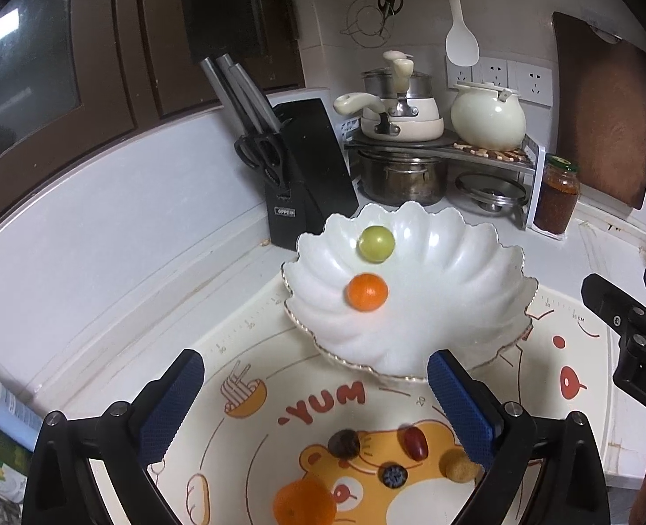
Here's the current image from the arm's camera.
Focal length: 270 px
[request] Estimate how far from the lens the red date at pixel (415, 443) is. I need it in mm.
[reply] 178 millimetres.
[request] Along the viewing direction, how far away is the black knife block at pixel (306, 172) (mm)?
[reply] 375 millimetres.
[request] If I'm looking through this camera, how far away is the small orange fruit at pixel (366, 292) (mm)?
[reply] 298 millimetres.
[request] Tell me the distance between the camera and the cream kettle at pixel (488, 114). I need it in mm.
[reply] 373 millimetres.
